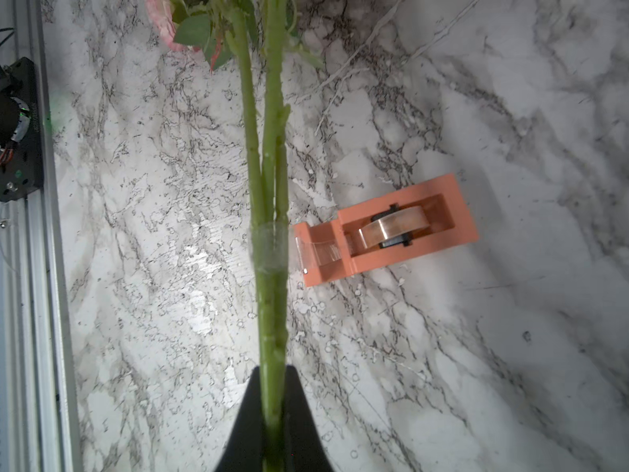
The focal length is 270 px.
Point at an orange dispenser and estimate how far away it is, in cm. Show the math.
Location: (416, 221)
Edge pixels: (298, 253), (466, 206)
Span in pixels = sqrt((466 - 298)^2 + (253 - 206)^2) = 174 px
Physical span ≈ 11.3 cm
Distance from the camera = focal length * physical span / span in pixels = 270 * 11.3 / 174 = 17.5 cm
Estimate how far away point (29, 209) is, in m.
0.36
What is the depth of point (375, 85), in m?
0.26
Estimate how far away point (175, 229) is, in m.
0.29
